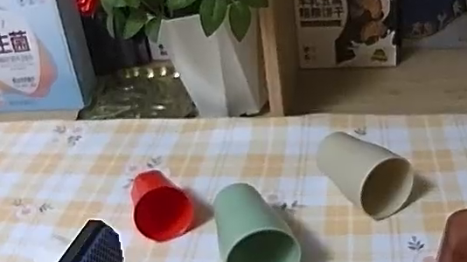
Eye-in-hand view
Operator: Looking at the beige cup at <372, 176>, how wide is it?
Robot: 0.062 m
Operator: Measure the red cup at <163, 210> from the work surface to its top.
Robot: 0.057 m
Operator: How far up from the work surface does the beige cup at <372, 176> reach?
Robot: 0.071 m
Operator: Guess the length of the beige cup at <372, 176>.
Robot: 0.117 m
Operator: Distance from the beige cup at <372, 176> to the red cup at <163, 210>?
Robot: 0.233 m
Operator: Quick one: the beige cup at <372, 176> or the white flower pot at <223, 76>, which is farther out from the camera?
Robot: the white flower pot
